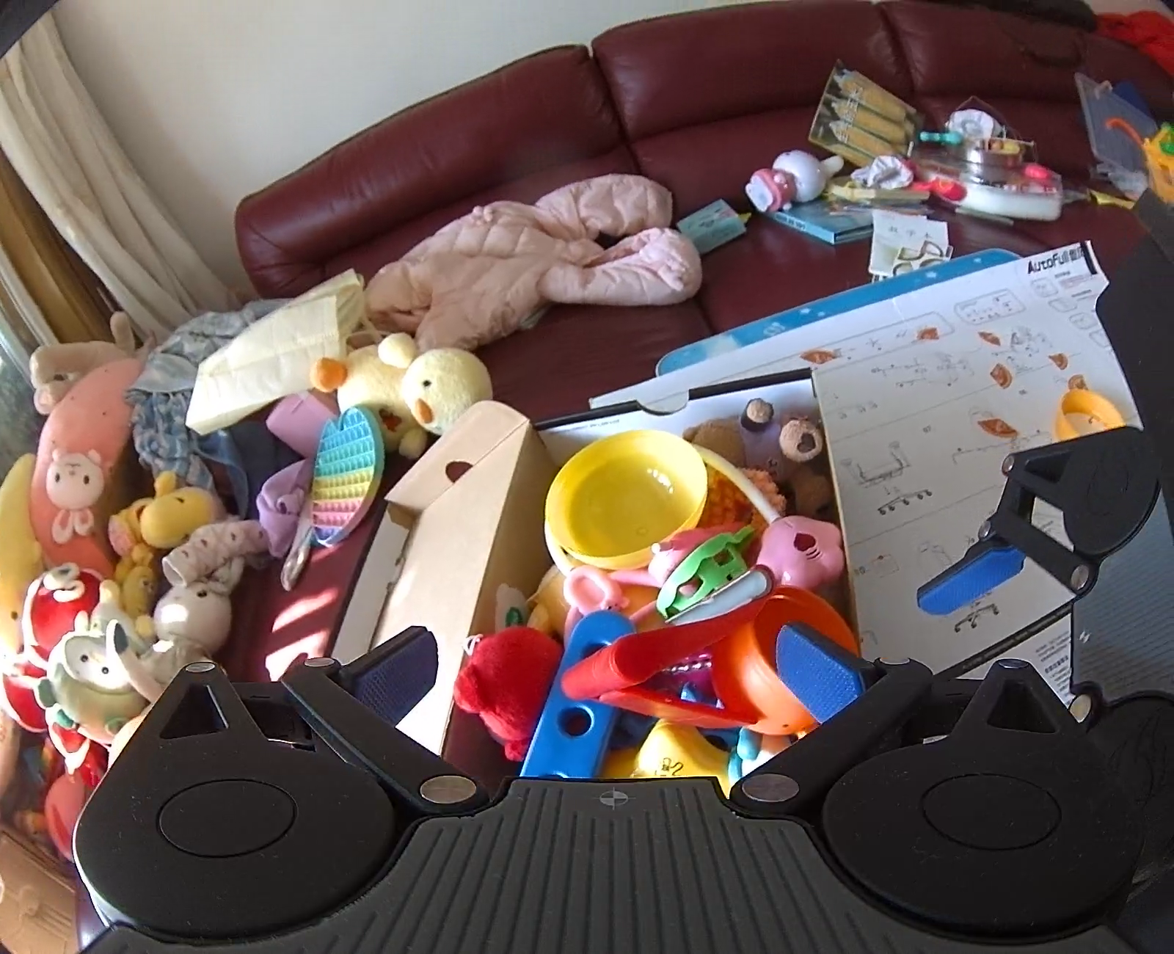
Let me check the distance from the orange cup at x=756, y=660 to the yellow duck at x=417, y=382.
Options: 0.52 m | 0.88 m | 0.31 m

0.52 m

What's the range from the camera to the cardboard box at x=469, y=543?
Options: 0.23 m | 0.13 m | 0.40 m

0.40 m

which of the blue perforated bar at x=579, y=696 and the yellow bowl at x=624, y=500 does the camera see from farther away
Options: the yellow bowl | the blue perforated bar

the yellow bowl

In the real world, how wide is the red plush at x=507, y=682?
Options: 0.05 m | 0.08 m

0.05 m

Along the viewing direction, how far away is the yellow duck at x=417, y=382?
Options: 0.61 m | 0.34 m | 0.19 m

0.61 m

